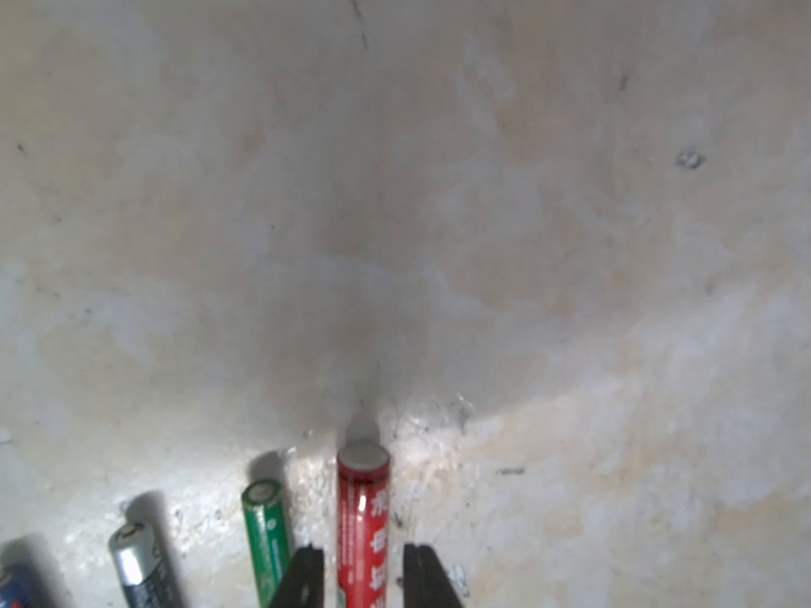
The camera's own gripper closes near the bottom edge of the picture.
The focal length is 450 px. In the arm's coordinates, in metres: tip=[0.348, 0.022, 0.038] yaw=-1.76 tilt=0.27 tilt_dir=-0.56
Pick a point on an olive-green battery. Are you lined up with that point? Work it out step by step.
Olive-green battery: pixel (261, 499)
Spot straight below the gripper: (356, 532)
Error right in the picture ≈ -0.023 m
Error up in the picture ≈ 0.007 m
Picture right, in the arm's axes = (cos(yaw), sin(yaw)) = (cos(-1.76), sin(-1.76)) = (-0.188, -0.982)
Picture up, in the arm's axes = (-sin(yaw), cos(yaw)) = (0.982, -0.188)
Move = error right × picture right + error up × picture up = -0.023 × (-0.188, -0.982) + 0.007 × (0.982, -0.188) = (0.011, 0.021) m
New position = tip + move = (0.348, 0.022) + (0.011, 0.021) = (0.359, 0.043) m
Length of the move = √(0.011² + 0.021²) = 0.024 m
Lined up (within 0.02 m)? 0.024 ≥ 0.02, so no
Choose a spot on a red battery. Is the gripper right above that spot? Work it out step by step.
Red battery: pixel (364, 460)
Spot straight below the gripper: (356, 532)
Error right in the picture ≈ 0.002 m
Error up in the picture ≈ 0.015 m
Picture right, in the arm's axes = (cos(yaw), sin(yaw)) = (cos(-1.76), sin(-1.76)) = (-0.188, -0.982)
Picture up, in the arm's axes = (-sin(yaw), cos(yaw)) = (0.982, -0.188)
Move = error right × picture right + error up × picture up = 0.002 × (-0.188, -0.982) + 0.015 × (0.982, -0.188) = (0.014, -0.005) m
New position = tip + move = (0.348, 0.022) + (0.014, -0.005) = (0.362, 0.017) m
Length of the move = √(0.014² + (-0.005)²) = 0.015 m
Lined up (within 0.02 m)? 0.015 < 0.02, so yes
